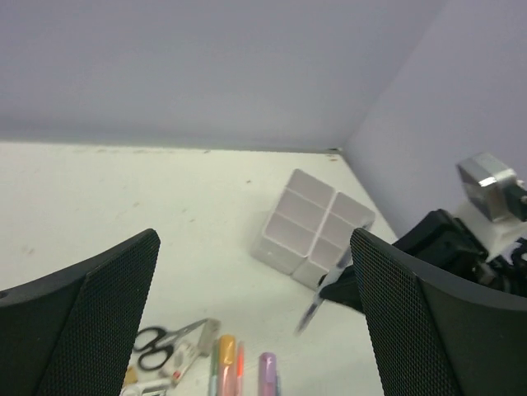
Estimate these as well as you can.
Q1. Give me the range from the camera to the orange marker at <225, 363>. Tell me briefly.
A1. The orange marker at <225, 363> sits about 47.0 cm away.

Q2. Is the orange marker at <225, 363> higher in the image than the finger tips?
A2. No.

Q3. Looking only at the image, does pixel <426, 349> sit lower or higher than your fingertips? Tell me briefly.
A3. Pixel <426, 349> is lower in the image.

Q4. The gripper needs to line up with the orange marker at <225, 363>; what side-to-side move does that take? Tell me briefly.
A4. Best guess: 5.5 cm to the left.

